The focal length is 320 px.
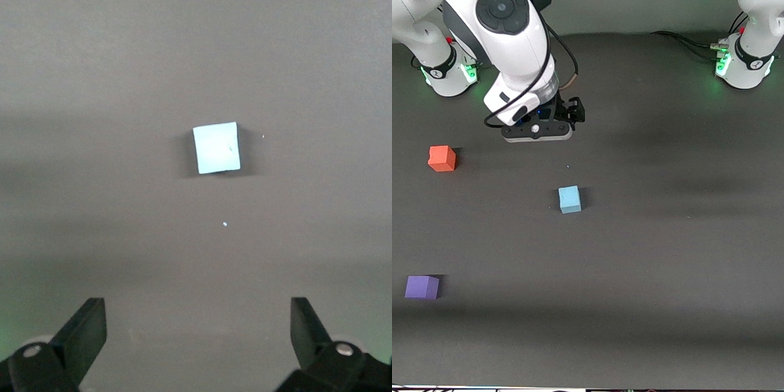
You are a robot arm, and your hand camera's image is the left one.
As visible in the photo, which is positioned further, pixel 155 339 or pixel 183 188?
pixel 155 339

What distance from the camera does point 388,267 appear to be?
500 mm

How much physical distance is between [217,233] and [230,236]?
0.86 inches

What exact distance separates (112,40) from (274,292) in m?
0.466

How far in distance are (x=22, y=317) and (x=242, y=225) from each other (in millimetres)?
427

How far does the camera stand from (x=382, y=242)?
19.35 inches

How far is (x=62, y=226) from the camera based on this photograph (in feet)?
1.740

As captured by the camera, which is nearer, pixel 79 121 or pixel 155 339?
pixel 79 121

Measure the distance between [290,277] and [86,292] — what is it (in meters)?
0.350

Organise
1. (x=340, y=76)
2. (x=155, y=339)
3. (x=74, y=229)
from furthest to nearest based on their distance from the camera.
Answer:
(x=155, y=339) → (x=74, y=229) → (x=340, y=76)

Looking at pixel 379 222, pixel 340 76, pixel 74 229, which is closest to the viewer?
pixel 340 76

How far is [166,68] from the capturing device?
459 millimetres

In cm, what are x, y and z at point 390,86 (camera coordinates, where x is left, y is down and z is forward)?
(-28.1, -15.8, 43.8)

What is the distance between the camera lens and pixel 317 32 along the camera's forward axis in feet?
1.413

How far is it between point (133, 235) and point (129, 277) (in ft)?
0.254

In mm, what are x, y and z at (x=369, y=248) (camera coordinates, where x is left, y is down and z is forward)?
(-282, 84, 495)

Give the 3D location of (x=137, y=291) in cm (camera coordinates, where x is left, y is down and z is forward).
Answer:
(10.0, 16.3, 54.6)

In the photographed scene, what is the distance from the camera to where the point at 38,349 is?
109 mm

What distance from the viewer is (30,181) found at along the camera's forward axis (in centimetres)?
51.7

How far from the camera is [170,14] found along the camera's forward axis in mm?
442

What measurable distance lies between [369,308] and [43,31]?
67.1cm

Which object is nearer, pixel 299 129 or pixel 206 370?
pixel 299 129

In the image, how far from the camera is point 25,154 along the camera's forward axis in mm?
507
